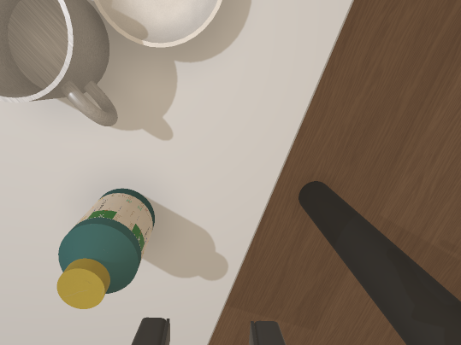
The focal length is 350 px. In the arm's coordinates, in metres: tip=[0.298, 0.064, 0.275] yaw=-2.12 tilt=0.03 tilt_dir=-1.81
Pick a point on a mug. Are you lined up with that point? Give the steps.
Mug: pixel (23, 40)
Going straight down, the gripper lands at: (208, 176)
Gap right in the picture ≈ -0.151 m
Gap up in the picture ≈ 0.110 m
Picture right, in the arm's axes = (cos(yaw), sin(yaw)) = (cos(-2.12), sin(-2.12)) = (-0.522, -0.853)
Picture up, in the arm's axes = (-sin(yaw), cos(yaw)) = (0.853, -0.522)
Move = gap right × picture right + gap up × picture up = -0.151 × (-0.522, -0.853) + 0.110 × (0.853, -0.522) = (0.173, 0.071) m
Target = tip + move = (0.298, 0.064) + (0.173, 0.071) = (0.471, 0.135) m
Length of the move = √(0.173² + 0.071²) = 0.187 m
Lined up (within 0.02 m)? 0.187 ≥ 0.02, so no
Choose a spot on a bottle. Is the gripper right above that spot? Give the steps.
Bottle: pixel (104, 248)
Going straight down, the gripper lands at: (208, 176)
Gap right in the picture ≈ -0.070 m
Gap up in the picture ≈ -0.025 m
Picture right, in the arm's axes = (cos(yaw), sin(yaw)) = (cos(-2.12), sin(-2.12)) = (-0.522, -0.853)
Picture up, in the arm's axes = (-sin(yaw), cos(yaw)) = (0.853, -0.522)
Move = gap right × picture right + gap up × picture up = -0.070 × (-0.522, -0.853) + (-0.025) × (0.853, -0.522) = (0.015, 0.073) m
Target = tip + move = (0.298, 0.064) + (0.015, 0.073) = (0.313, 0.137) m
Length of the move = √(0.015² + 0.073²) = 0.075 m
Lined up (within 0.02 m)? 0.075 ≥ 0.02, so no
